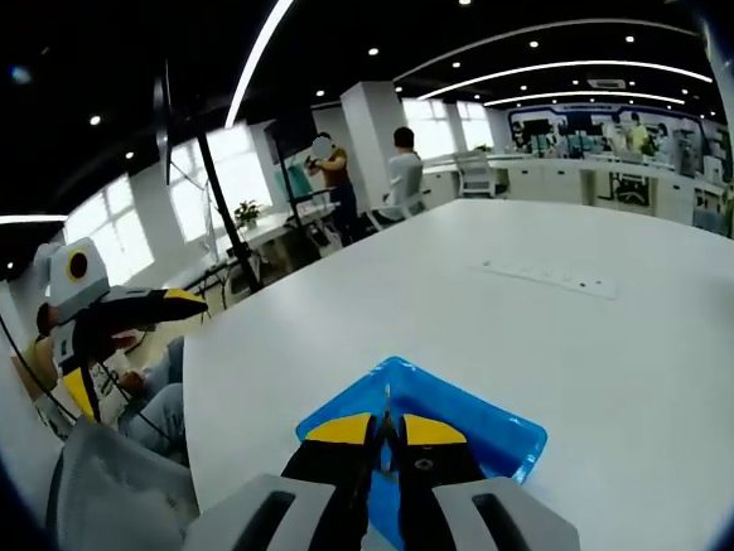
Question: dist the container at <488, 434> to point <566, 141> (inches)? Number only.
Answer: 202.8

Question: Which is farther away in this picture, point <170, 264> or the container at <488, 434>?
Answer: point <170, 264>

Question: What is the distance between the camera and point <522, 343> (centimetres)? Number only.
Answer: 27.4

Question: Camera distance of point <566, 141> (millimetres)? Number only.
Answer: 3224

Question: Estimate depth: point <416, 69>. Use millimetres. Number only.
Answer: 3224

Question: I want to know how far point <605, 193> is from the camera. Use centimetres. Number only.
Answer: 259.0

